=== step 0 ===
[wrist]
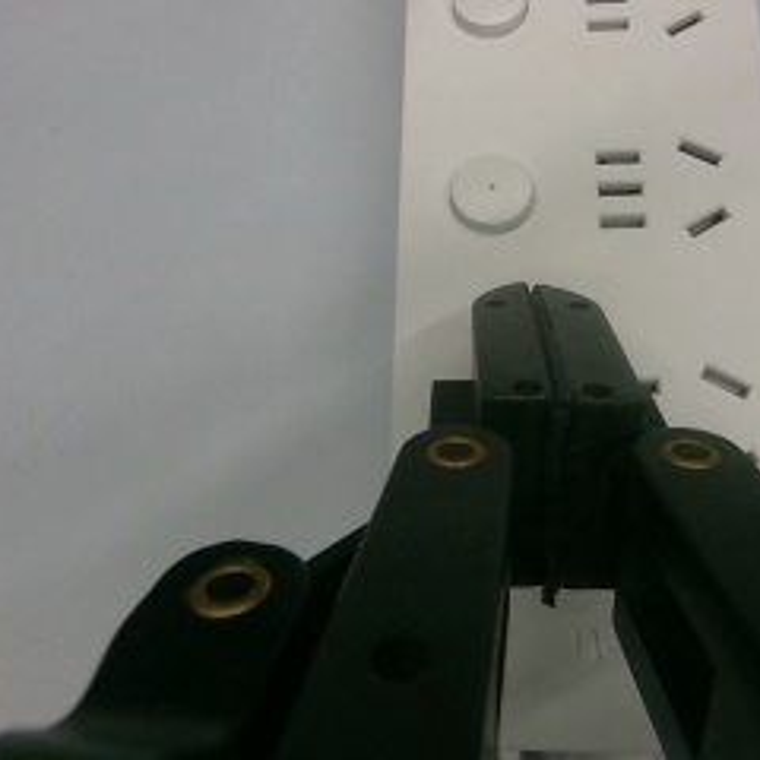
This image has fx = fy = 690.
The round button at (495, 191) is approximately 1.5 cm in width.
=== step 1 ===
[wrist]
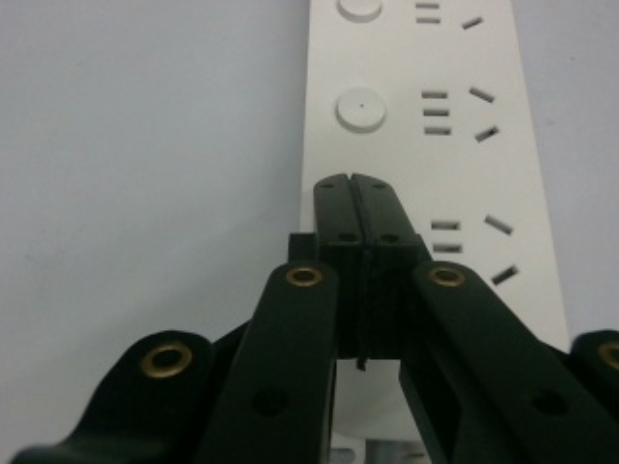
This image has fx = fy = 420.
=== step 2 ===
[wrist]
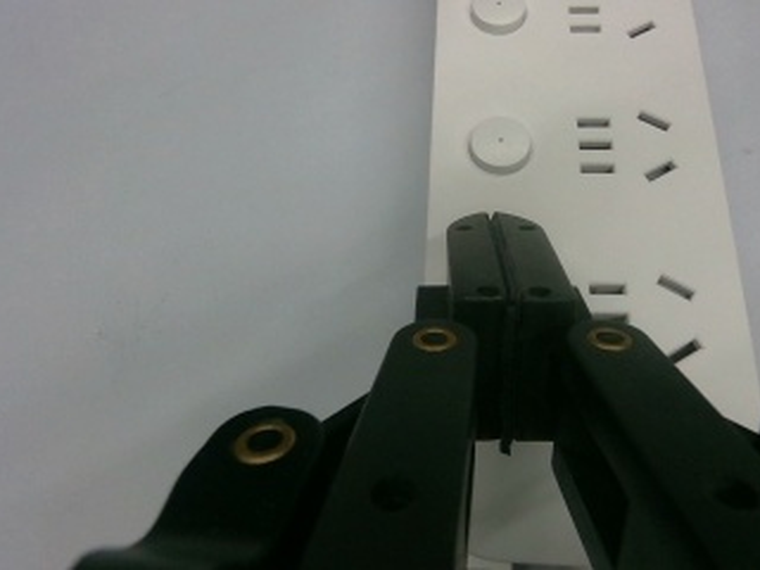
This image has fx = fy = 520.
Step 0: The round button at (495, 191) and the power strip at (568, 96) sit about 2.6 cm from each other.
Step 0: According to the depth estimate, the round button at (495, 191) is 12.4 cm from the camera.
